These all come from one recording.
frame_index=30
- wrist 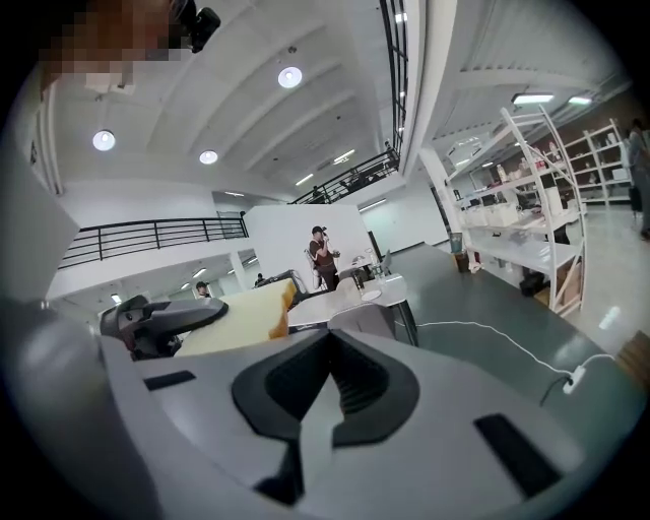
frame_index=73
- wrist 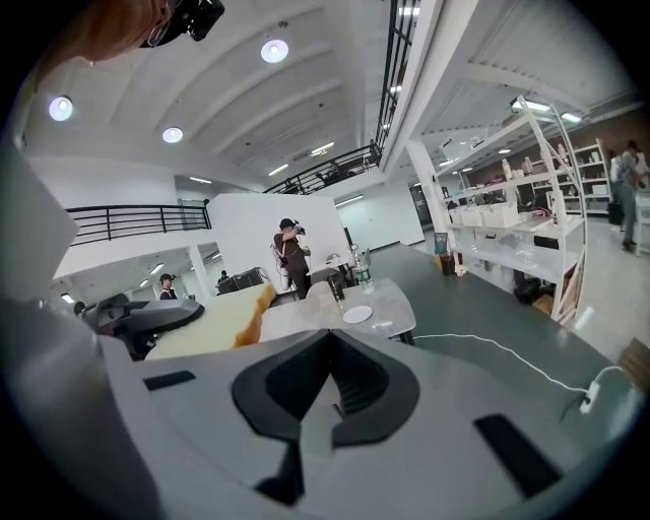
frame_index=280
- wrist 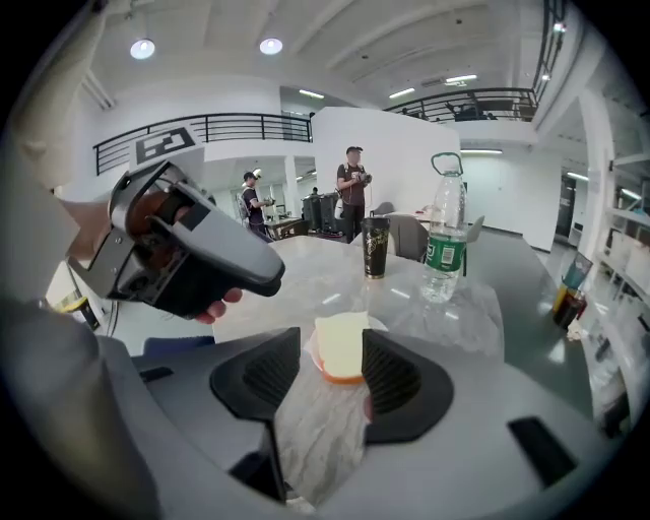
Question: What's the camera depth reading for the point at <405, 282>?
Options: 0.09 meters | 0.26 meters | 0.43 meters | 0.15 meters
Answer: 0.43 meters

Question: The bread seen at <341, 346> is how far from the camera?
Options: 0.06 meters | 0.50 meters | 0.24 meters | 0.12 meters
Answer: 0.24 meters

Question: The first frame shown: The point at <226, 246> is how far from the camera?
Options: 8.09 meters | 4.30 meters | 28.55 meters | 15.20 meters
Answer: 4.30 meters

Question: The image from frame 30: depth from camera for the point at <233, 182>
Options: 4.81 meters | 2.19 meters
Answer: 4.81 meters

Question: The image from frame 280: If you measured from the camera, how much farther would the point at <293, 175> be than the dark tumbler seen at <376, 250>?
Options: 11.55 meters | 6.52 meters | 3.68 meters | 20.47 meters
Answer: 3.68 meters

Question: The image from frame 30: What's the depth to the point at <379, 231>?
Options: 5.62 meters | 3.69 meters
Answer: 5.62 meters

